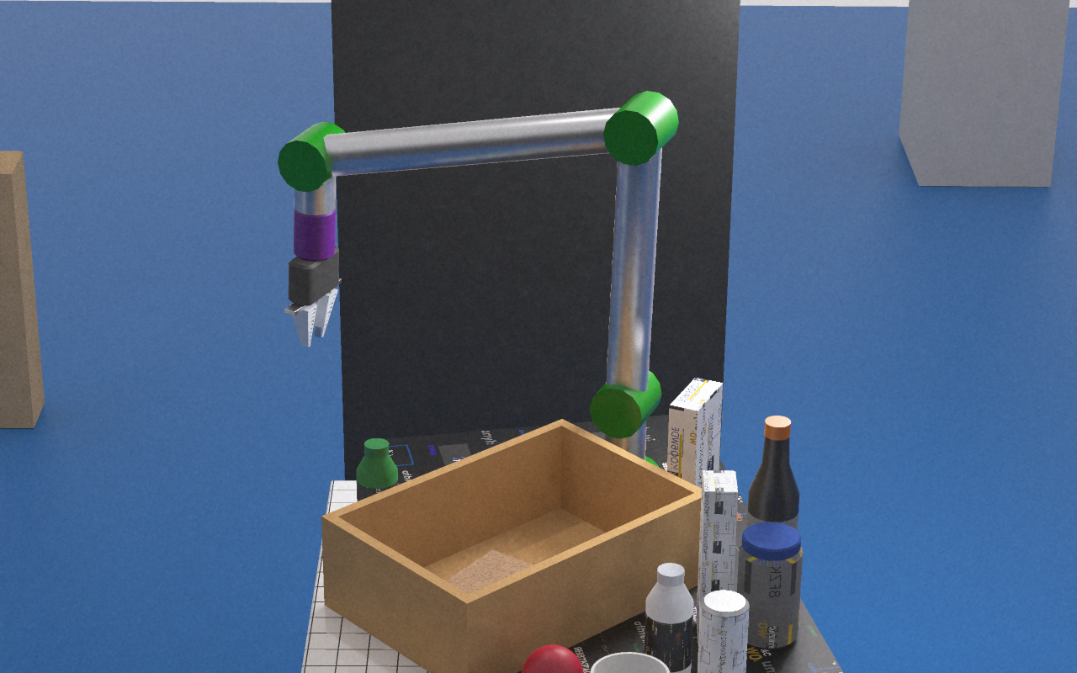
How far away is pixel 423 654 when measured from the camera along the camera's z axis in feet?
9.01

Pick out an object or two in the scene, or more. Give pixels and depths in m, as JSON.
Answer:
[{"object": "bottle", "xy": [670, 620], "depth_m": 2.694}, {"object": "jar", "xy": [771, 583], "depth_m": 2.751}]

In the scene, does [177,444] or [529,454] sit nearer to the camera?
[529,454]

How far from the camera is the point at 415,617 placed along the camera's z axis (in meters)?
2.74

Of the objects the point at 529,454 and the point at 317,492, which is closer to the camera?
the point at 529,454

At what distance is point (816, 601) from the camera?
4228 millimetres

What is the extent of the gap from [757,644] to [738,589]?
67mm

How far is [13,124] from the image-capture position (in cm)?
637.8

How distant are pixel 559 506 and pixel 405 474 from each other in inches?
8.69

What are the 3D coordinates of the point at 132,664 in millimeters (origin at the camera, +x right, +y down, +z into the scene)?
(-672, 542, 4028)

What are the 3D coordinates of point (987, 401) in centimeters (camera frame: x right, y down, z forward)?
(91.1, 13.2, 494.2)

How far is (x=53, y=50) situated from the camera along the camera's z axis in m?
6.95

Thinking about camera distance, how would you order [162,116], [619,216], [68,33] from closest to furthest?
[619,216] → [162,116] → [68,33]

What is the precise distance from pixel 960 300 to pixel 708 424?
252.0cm

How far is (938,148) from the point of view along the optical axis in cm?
598.1

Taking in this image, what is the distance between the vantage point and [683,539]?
2.88 metres

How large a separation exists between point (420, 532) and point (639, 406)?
32.5 cm

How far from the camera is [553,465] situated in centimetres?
305.4
